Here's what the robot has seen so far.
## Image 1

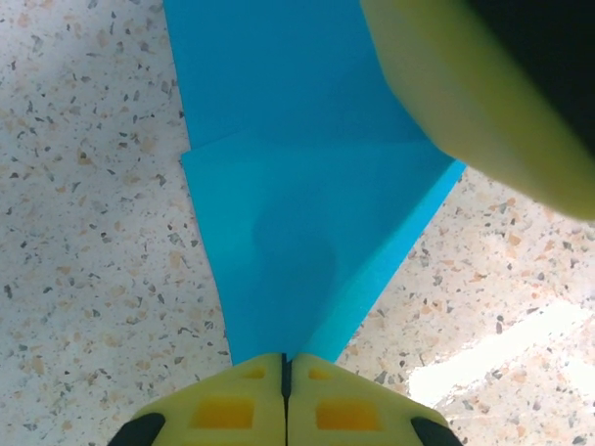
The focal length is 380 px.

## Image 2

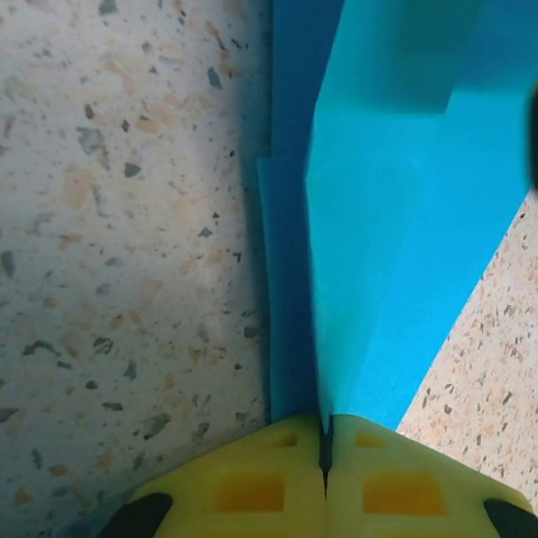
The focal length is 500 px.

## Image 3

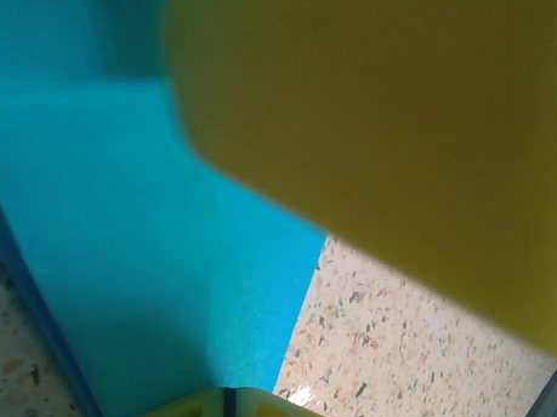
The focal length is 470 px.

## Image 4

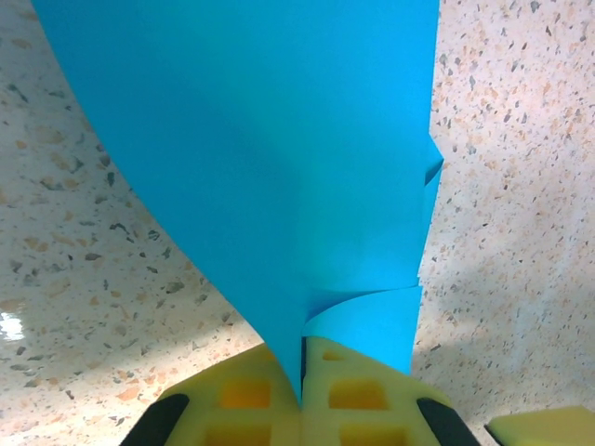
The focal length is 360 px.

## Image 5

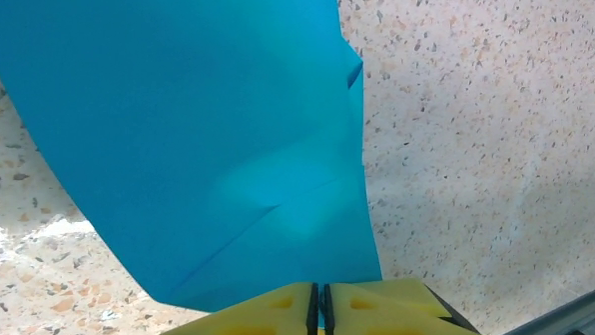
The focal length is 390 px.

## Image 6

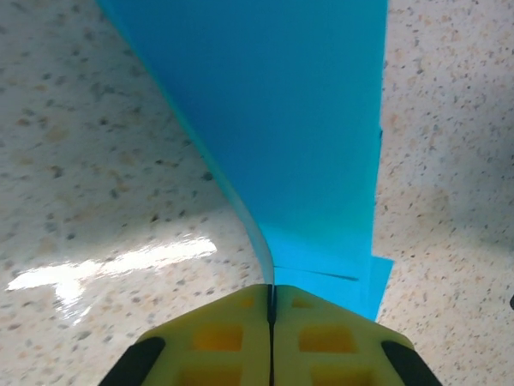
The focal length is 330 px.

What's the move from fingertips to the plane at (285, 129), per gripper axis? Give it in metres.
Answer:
The arm brings its fingertips to the plane at (285, 129) by translating the gripper 0.004 m right, 0.033 m up and 0.052 m forward.
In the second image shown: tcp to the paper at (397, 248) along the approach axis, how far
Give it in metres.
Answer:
The forward distance from the fingertips along the tool axis to the paper at (397, 248) is 0.028 m.
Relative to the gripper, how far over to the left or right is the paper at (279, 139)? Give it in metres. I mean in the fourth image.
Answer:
I need to move sideways to line up with the paper at (279, 139), and the move is 0.006 m left.
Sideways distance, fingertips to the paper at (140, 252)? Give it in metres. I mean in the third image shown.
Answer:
The horizontal offset in the image from the tool tip to the paper at (140, 252) is 0.014 m left.
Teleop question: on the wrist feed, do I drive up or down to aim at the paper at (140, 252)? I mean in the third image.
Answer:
To be aimed dead at the paper at (140, 252), I should move in my camera view up.
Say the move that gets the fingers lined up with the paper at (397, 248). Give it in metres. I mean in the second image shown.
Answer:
To point right at the paper at (397, 248), I need to shift 0.015 m right and 0.027 m up.
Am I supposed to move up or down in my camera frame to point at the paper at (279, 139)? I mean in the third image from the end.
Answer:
For the fingers to point right at the paper at (279, 139), the wrist-cam view says move up.
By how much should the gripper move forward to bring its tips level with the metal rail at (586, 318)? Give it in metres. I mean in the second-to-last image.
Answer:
The axial distance from the jaws to the metal rail at (586, 318) is 0.226 m.
